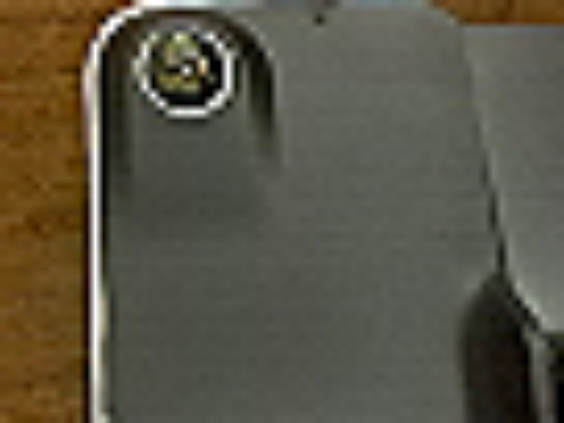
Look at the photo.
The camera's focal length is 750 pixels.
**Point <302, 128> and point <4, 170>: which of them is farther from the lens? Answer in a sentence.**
It would be point <4, 170>.

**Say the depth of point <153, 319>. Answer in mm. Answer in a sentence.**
It's roughly 418 millimeters from the lens.

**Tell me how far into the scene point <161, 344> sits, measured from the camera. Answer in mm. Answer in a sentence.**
It's roughly 414 millimeters from the lens.

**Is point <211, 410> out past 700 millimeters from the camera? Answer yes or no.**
no

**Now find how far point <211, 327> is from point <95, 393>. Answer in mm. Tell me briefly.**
Just about 66 millimeters.

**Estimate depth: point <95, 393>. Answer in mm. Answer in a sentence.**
The camera is 408 millimeters from point <95, 393>.

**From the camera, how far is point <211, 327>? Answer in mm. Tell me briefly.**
About 417 millimeters from the camera.

